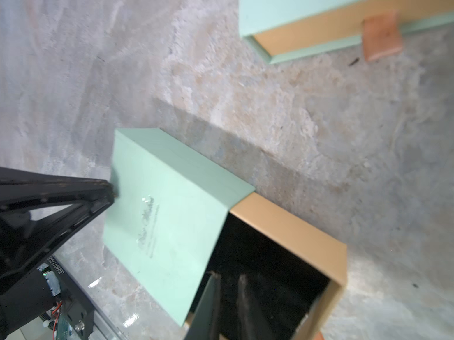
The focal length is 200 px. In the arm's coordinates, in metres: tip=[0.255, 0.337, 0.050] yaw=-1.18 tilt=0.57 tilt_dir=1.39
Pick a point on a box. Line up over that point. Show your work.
Box: pixel (190, 222)
Going straight down, the gripper lands at: (260, 248)
Error right in the picture ~ -0.028 m
Error up in the picture ~ 0.024 m
Picture right, in the arm's axes = (cos(yaw), sin(yaw)) = (cos(-1.18), sin(-1.18)) = (0.381, -0.925)
Picture up, in the arm's axes = (-sin(yaw), cos(yaw)) = (0.925, 0.381)
Move = error right * picture right + error up * picture up = -0.028 * (0.381, -0.925) + 0.024 * (0.925, 0.381) = (0.012, 0.035) m
Target = tip + move = (0.255, 0.337) + (0.012, 0.035) = (0.267, 0.372) m
Distance to move = sqrt(0.012**2 + 0.035**2) = 0.037 m
Already lined up (within 0.02 m)? 0.037 >= 0.02, so no
